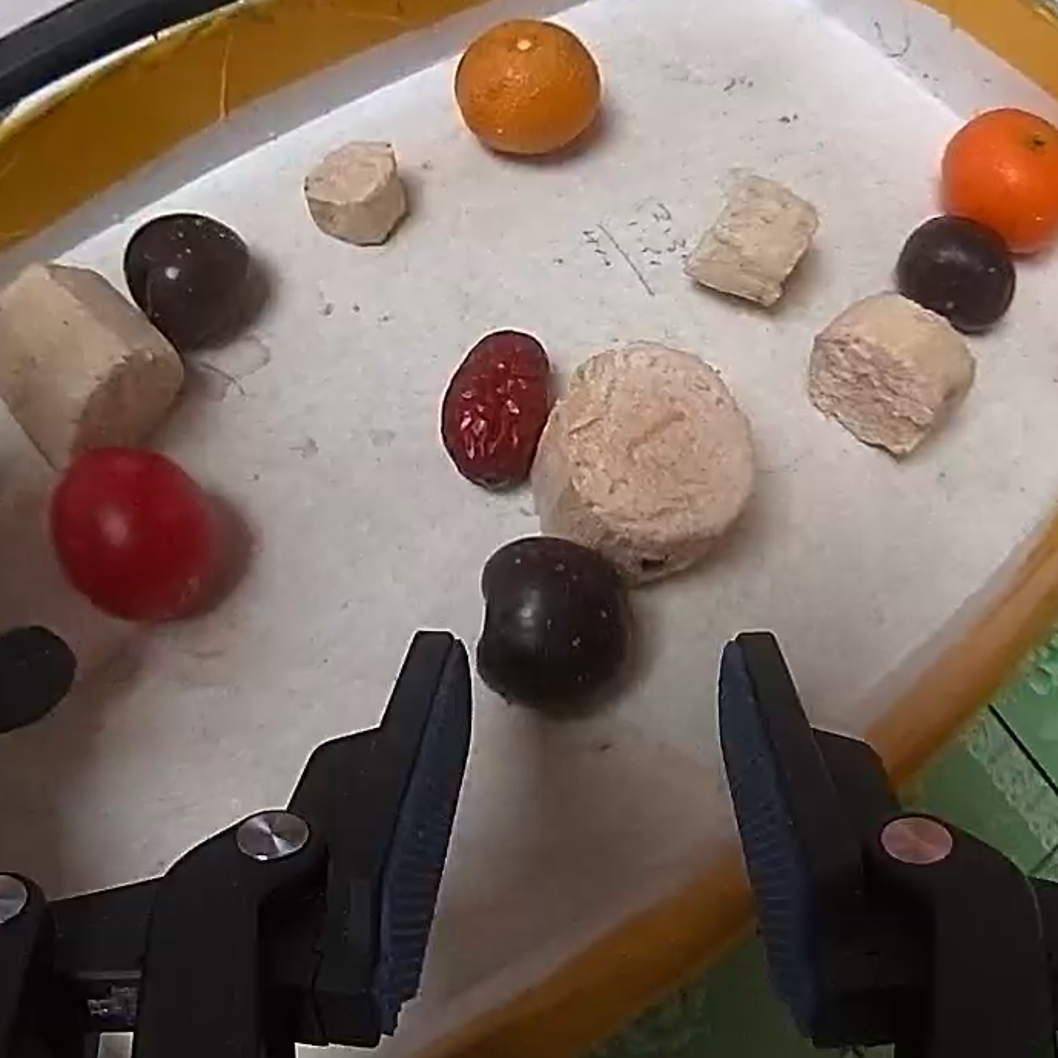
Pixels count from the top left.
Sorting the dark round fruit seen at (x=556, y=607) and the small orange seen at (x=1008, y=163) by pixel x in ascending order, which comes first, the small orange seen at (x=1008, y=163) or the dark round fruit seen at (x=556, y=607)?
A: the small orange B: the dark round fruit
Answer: B
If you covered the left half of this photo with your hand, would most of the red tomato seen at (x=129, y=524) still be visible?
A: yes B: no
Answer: B
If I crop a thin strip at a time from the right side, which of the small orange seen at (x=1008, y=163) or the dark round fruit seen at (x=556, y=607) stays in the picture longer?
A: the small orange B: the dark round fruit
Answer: B
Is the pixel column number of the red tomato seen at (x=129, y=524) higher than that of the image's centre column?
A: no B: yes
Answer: A
